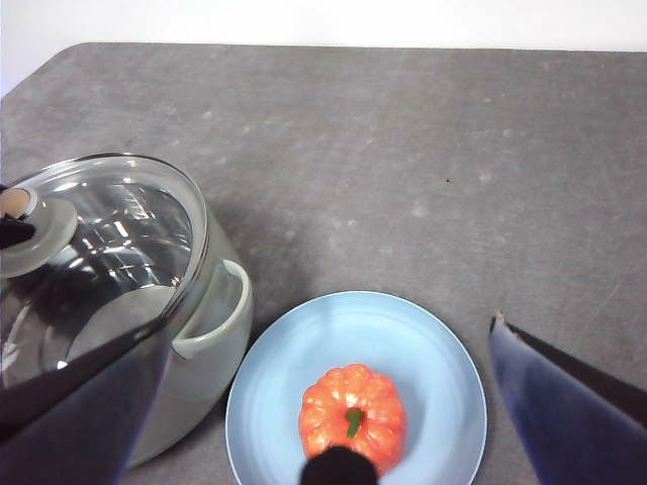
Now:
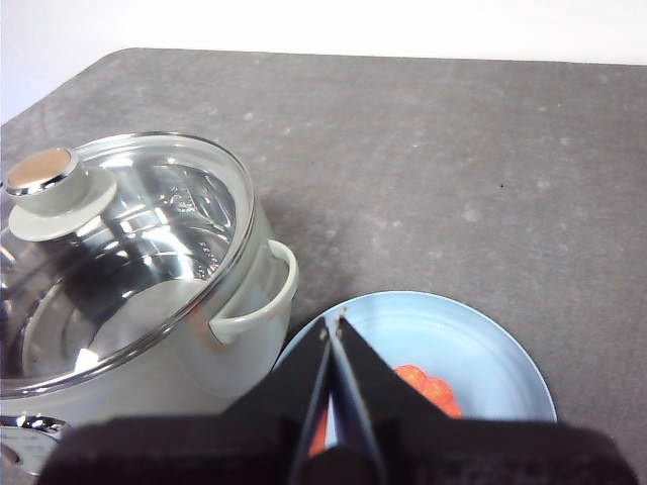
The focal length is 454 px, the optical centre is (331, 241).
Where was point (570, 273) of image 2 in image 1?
[506, 264]
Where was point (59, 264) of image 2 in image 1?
[25, 286]
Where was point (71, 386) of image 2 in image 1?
hidden
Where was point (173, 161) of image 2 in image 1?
[128, 180]
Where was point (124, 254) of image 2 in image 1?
[90, 269]
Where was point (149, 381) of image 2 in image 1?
hidden
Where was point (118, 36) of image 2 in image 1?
[71, 32]
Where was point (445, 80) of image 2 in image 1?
[397, 71]
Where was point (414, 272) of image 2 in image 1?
[367, 269]
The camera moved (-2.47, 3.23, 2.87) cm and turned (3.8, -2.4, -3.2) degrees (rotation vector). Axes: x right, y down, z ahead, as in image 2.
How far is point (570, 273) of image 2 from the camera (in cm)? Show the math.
In image 1: (506, 264)
Lens distortion: small
With the camera's turn undone = (506, 264) rotated by (-3.8, 2.4, 3.2) degrees = (527, 306)
Shift in x = 527 − 570 = -43 px
Pixels from centre = 527 − 331 = 196 px
Depth = (focal length × move right − pixels from centre × move ahead) / shift = (454 × (-2.47) − 196 × 2.87) / (-43) = (-1121.38 − 562.52) / (-43) = -1683.9 / (-43) = 39.2 cm
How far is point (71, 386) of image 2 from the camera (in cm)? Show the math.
In image 1: hidden, so can't triangulate
Depth by eye ≈ 24.0 cm
